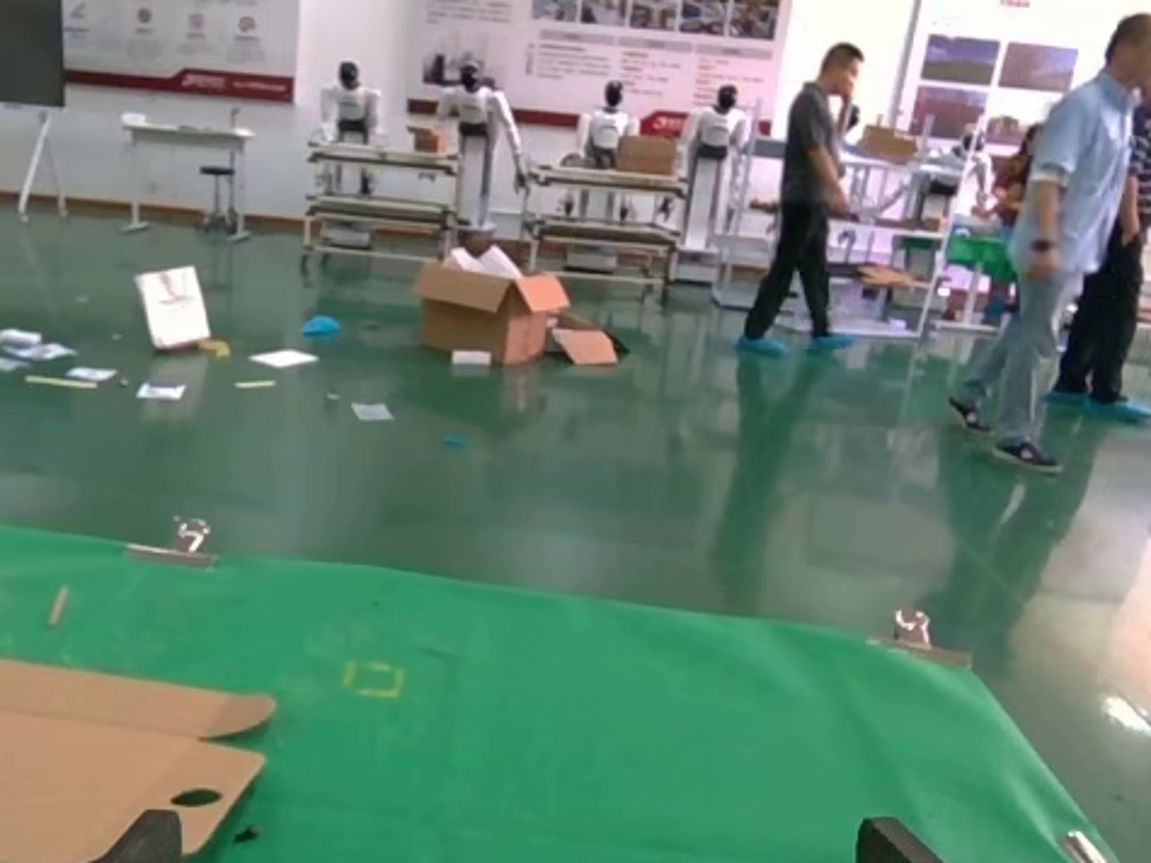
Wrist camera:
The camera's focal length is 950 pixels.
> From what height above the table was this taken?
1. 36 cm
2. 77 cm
1.
